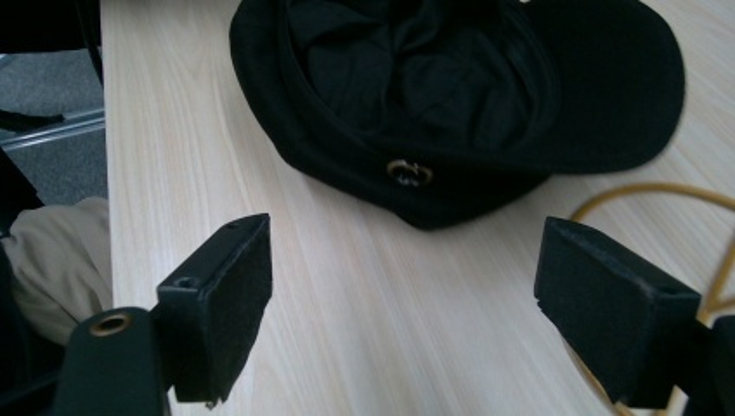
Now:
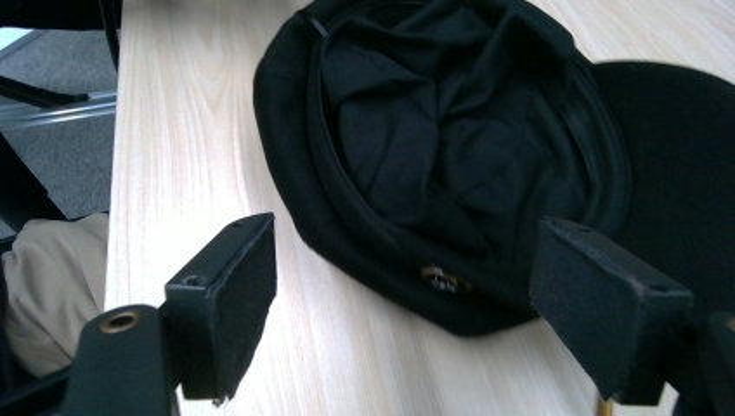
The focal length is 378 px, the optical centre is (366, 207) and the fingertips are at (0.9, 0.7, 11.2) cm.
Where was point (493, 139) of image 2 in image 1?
[443, 69]
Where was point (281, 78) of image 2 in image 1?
[254, 27]
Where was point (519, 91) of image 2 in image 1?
[464, 33]
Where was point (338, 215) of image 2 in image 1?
[313, 133]
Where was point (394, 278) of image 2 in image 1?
[365, 177]
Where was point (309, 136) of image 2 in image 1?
[282, 71]
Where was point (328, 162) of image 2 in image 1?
[300, 87]
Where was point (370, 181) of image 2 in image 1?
[338, 105]
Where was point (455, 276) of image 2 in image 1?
[417, 166]
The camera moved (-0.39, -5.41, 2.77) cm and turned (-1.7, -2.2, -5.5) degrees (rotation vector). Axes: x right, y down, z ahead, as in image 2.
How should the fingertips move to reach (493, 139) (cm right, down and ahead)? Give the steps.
In image 1: (443, 69)
Lens distortion: small
With the camera's turn undone = (443, 69) rotated by (1.7, 2.2, 5.5) degrees = (473, 64)
Disparity in y = 64 - 139 = -75 px
Pixels from centre = 64 - 207 = -143 px
Depth = (focal length * move down - pixels from centre * move ahead) / disparity = (378 * (-5.41) - (-143) * 2.77) / (-75) = (-2044.98 - (-396.11)) / (-75) = -1648.87 / (-75) = 22.0 cm
Right of the camera = (x - centre x) * depth / focal length = (493 - 366) * 22.0 / 378 = 7.4 cm
Down from the camera = (y - centre y) * depth / focal length = (139 - 207) * 22.0 / 378 = -4.0 cm
From the fingertips = (right, down, depth) - fingertips = (7.4, -4.0, 22.0) - (0.9, 0.7, 11.2) = (6.5, -4.7, 10.8) cm
If I closed now, would that point be between the fingertips? no
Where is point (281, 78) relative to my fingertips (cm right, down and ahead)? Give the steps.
In image 1: (254, 27)
Lens distortion: small
With the camera's turn undone = (254, 27) rotated by (1.7, 2.2, 5.5) degrees = (286, 6)
Disparity in y = 6 - 78 = -72 px
Pixels from centre = 6 - 207 = -201 px
Depth = (focal length * move down - pixels from centre * move ahead) / disparity = (378 * (-5.41) - (-201) * 2.77) / (-72) = (-2044.98 - (-556.77)) / (-72) = -1488.21 / (-72) = 20.7 cm
Right of the camera = (x - centre x) * depth / focal length = (281 - 366) * 20.7 / 378 = -4.7 cm
Down from the camera = (y - centre y) * depth / focal length = (78 - 207) * 20.7 / 378 = -7.1 cm
From the fingertips = (right, down, depth) - fingertips = (-4.7, -7.1, 20.7) - (0.9, 0.7, 11.2) = (-5.6, -7.8, 9.5) cm
If I closed now, would that point be between the fingertips? no
